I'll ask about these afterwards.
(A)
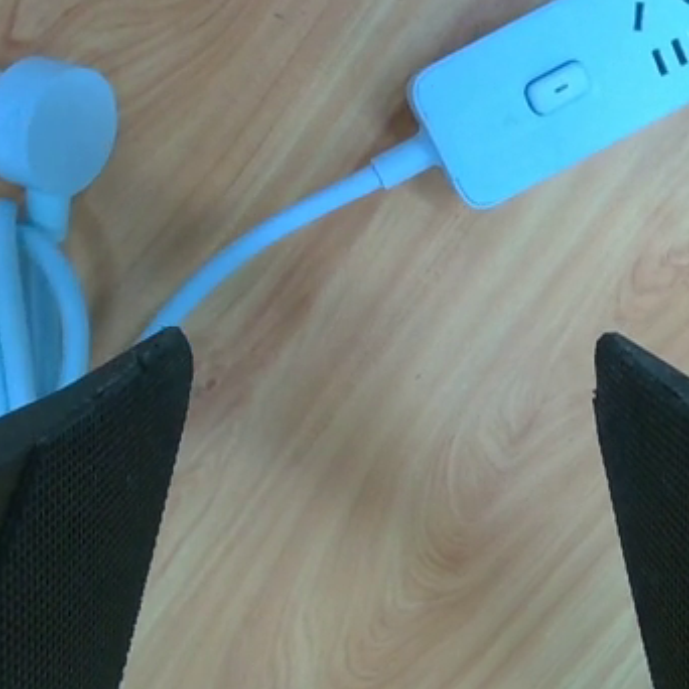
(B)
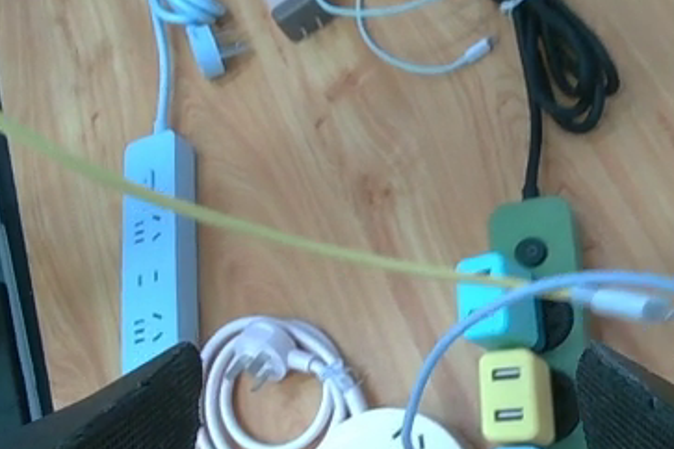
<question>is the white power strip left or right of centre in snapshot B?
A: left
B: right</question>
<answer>A: left</answer>
